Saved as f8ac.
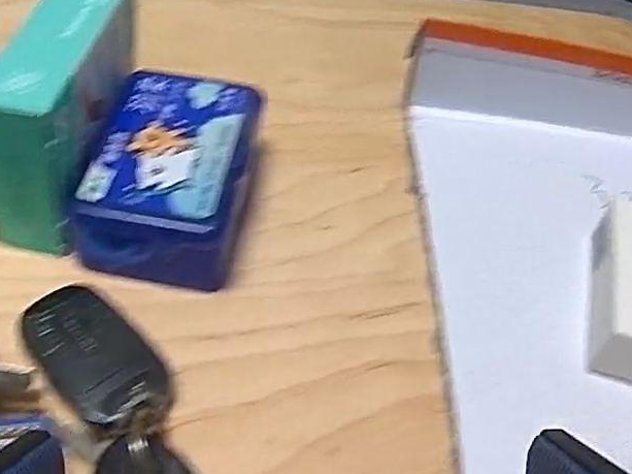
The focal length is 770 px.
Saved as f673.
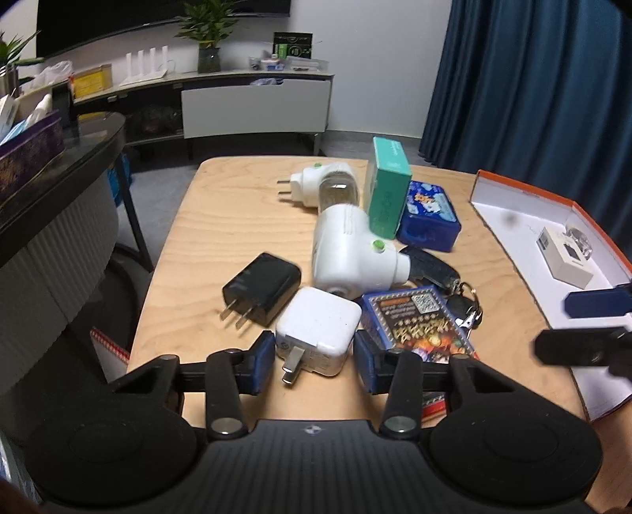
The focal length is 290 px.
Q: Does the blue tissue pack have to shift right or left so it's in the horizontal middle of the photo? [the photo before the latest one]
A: right
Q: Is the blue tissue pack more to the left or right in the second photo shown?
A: right
